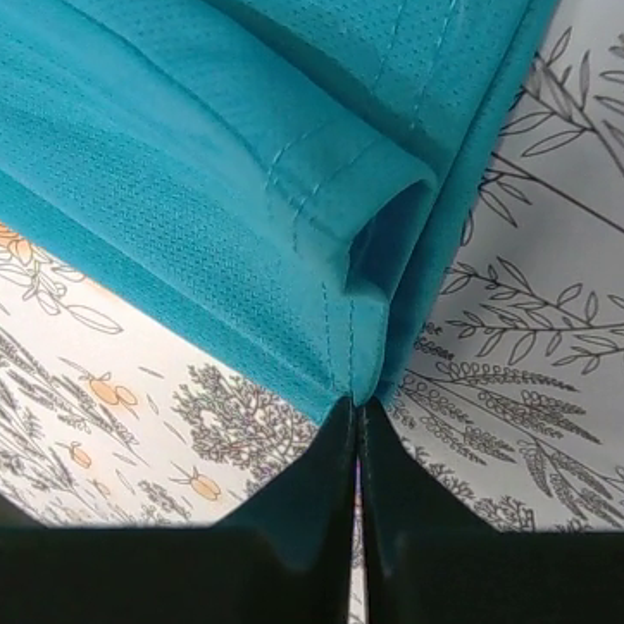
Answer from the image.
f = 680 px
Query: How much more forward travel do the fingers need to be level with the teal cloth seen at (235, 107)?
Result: approx. 0.013 metres
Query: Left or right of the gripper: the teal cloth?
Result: left
